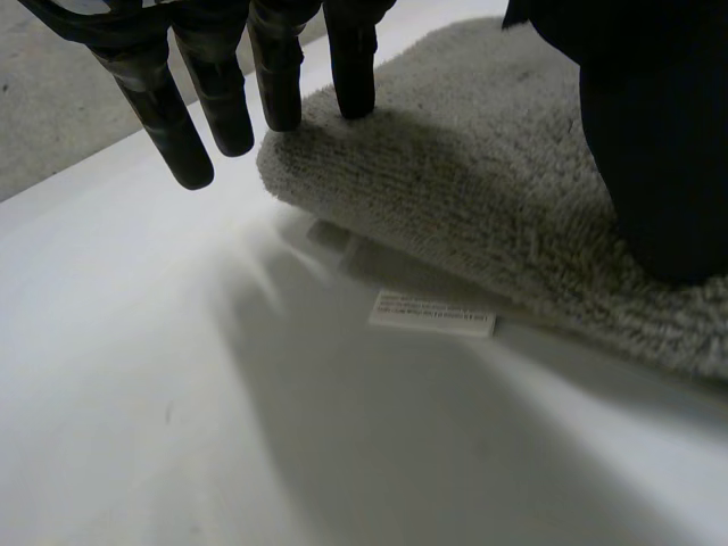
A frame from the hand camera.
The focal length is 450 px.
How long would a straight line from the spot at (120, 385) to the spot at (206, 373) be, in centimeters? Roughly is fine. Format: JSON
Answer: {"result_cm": 5}
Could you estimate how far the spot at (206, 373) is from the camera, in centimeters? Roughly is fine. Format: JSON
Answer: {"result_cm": 22}
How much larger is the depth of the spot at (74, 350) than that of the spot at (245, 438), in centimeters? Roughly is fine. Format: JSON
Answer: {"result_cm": 8}
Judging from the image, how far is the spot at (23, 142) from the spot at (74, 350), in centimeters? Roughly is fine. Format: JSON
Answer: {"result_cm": 40}
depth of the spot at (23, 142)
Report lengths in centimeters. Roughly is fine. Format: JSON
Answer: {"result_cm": 52}
